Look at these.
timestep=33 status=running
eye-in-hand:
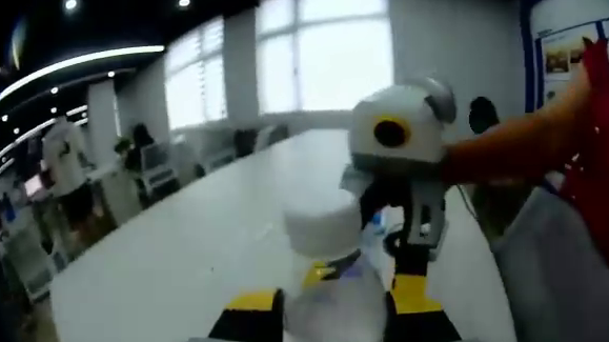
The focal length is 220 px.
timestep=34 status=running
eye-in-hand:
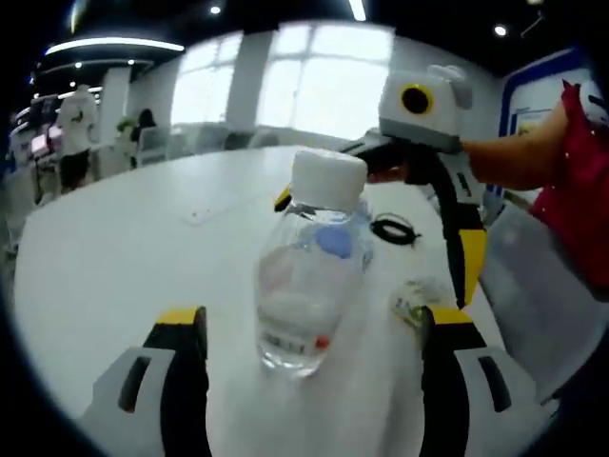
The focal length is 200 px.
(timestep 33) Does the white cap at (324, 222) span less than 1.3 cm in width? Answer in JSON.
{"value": false}
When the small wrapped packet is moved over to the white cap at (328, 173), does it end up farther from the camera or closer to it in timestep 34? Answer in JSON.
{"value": "closer"}
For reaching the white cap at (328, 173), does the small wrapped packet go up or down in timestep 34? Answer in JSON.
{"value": "up"}
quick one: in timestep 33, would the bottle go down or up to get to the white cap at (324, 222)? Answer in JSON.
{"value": "up"}
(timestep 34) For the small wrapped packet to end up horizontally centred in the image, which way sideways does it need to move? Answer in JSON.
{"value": "left"}
